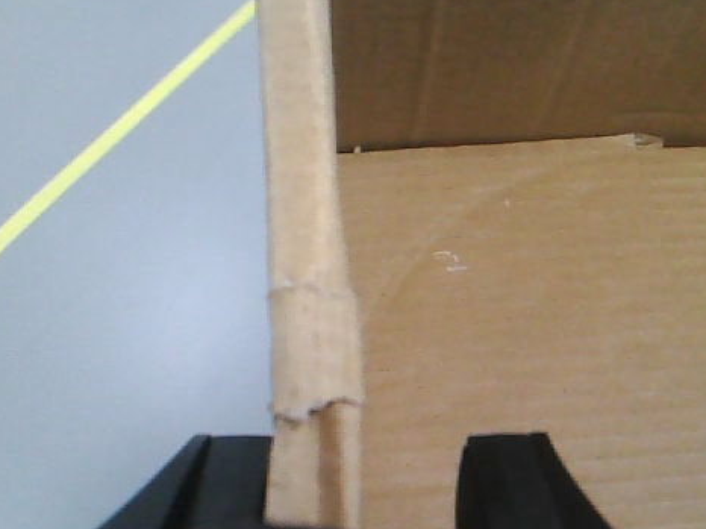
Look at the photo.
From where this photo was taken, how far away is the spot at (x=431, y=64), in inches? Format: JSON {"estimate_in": 11.6}
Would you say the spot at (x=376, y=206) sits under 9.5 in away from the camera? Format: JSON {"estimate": false}
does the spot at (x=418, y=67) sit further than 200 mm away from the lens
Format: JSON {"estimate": true}
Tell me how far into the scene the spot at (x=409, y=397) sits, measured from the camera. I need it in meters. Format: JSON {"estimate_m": 0.288}
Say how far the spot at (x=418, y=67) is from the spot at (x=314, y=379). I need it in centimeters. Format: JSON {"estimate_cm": 22.4}
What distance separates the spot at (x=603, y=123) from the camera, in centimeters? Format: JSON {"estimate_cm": 33.8}
